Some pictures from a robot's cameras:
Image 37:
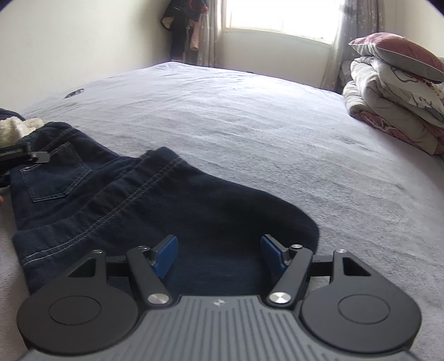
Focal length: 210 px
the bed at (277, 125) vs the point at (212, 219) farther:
bed at (277, 125)
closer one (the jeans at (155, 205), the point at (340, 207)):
jeans at (155, 205)
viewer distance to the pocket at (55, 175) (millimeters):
241
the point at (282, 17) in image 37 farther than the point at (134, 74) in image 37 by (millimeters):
644
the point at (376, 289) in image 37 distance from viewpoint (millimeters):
50
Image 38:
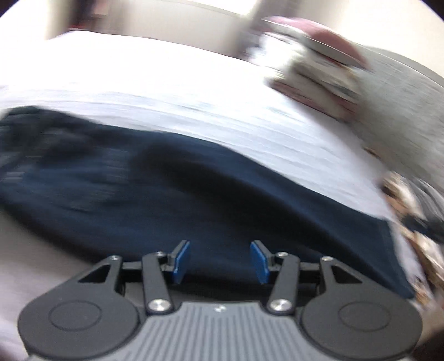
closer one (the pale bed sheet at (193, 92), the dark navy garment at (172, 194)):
dark navy garment
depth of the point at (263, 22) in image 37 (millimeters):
1873
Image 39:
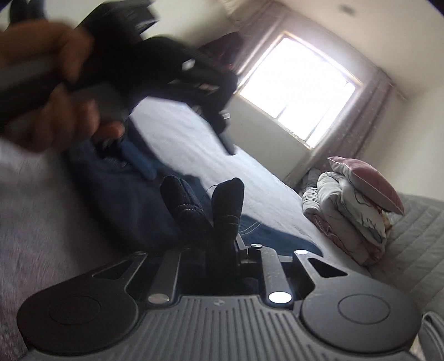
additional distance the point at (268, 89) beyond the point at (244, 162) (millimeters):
1476
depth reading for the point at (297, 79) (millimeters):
2448
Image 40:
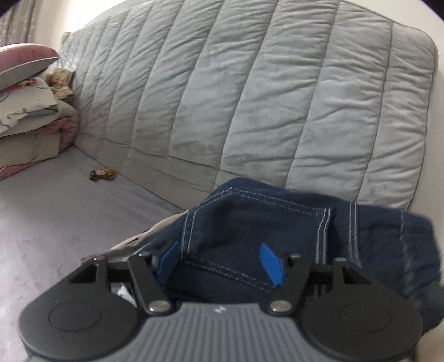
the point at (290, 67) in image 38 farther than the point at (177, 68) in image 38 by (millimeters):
132
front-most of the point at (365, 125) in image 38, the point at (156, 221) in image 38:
point at (156, 221) in image 38
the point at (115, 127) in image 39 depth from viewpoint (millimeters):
148
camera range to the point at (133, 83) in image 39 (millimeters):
137
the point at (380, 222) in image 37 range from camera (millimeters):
225
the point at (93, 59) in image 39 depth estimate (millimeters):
115
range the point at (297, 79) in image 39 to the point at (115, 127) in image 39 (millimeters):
2972
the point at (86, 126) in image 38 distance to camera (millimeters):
234
